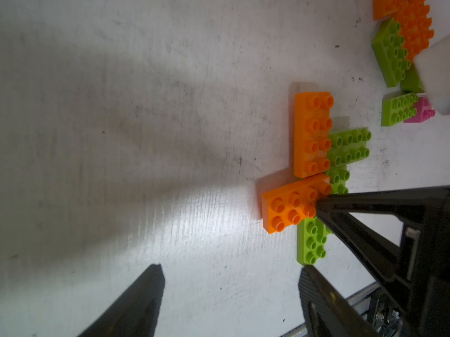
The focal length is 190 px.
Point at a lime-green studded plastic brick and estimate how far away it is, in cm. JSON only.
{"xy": [387, 43], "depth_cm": 19.5}
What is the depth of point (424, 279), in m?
0.098
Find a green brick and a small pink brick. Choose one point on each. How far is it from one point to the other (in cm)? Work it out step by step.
Green brick: at (348, 151), depth ~ 18.3 cm
Small pink brick: at (425, 109), depth ~ 25.1 cm
Gap across the image ~ 15.6 cm
Depth gap = 25.1 - 18.3 = 6.8 cm
Distance = sqrt(gap across the image**2 + depth gap**2) = sqrt(15.6**2 + 6.8**2) = 17.0 cm
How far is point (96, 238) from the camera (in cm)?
10.7
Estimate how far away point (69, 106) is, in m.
0.092
